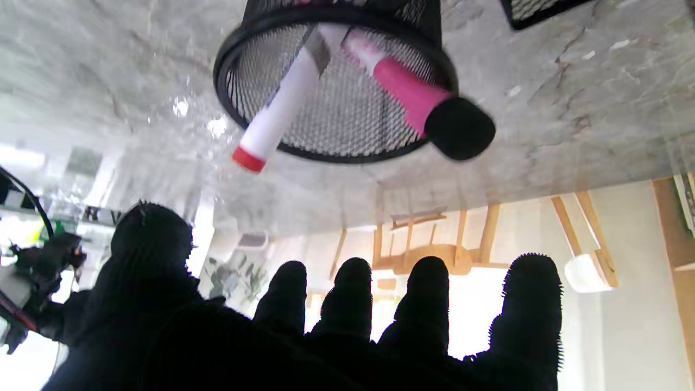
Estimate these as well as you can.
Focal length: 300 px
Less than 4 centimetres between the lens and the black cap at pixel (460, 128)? no
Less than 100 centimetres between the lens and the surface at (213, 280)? no
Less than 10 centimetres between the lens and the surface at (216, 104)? no
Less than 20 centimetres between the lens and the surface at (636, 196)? no
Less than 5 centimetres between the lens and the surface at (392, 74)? no
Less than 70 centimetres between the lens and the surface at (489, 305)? yes
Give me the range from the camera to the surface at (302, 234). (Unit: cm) ~93.6 centimetres
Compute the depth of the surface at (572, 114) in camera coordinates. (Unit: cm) ~25.4 centimetres
